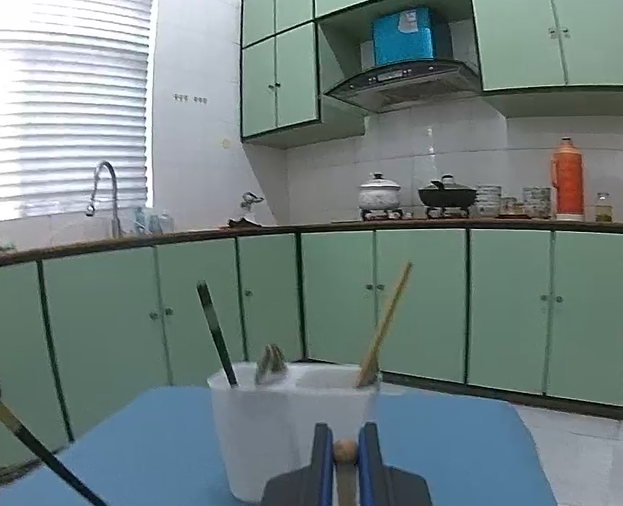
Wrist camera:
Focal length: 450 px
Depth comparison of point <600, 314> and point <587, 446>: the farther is point <600, 314>.
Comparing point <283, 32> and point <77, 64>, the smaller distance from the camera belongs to point <77, 64>.
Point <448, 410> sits 0.6 m from the camera.
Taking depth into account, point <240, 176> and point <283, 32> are 0.9 m apart.
